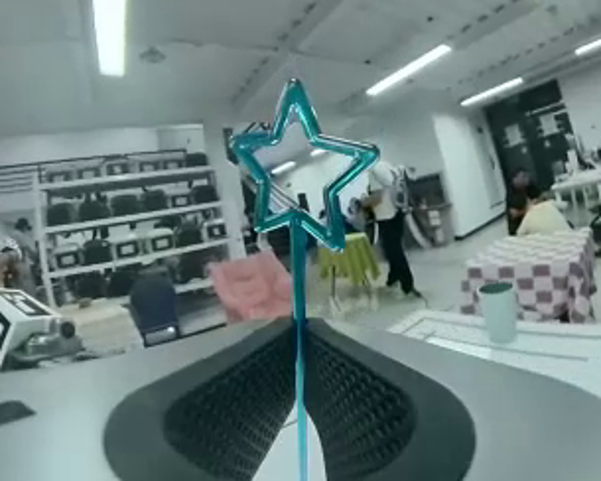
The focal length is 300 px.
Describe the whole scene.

A shiny teal star outline on a thin stick stands upright between the two dark, textured fingers of a gripper. Behind it is a large room with white shelving full of dark items on the left, and cloth-covered tables and a pale green cup on the right. A few people are in the background under long ceiling lights.

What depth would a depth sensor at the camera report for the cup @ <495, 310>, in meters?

0.56 m.

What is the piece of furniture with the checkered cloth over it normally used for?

It looks like a table, which is normally used for putting things on or sitting at to eat or work.

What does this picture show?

It shows a teal star-shaped wand held upright by a gripper in a busy indoor room with shelves, tables and people.

